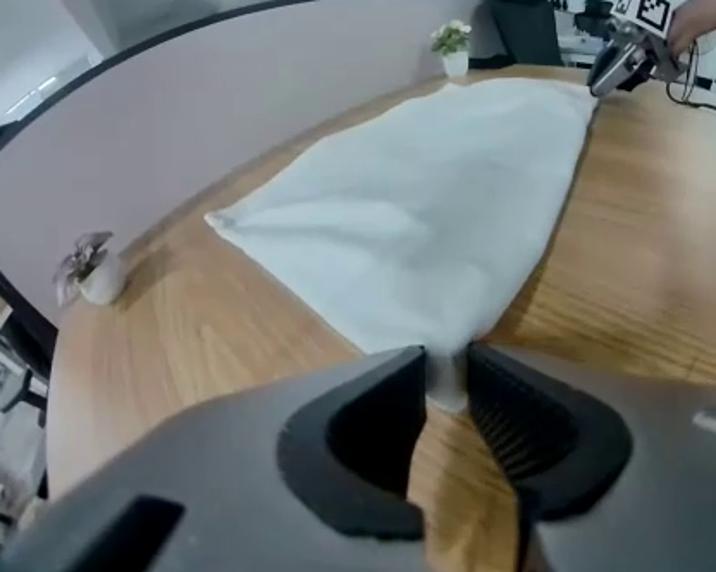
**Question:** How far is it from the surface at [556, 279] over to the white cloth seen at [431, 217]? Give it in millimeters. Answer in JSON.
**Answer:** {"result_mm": 87}

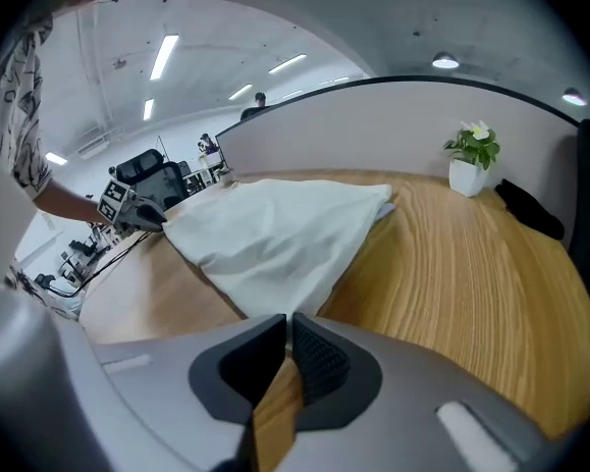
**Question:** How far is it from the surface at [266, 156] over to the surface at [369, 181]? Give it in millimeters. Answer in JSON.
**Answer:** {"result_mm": 462}

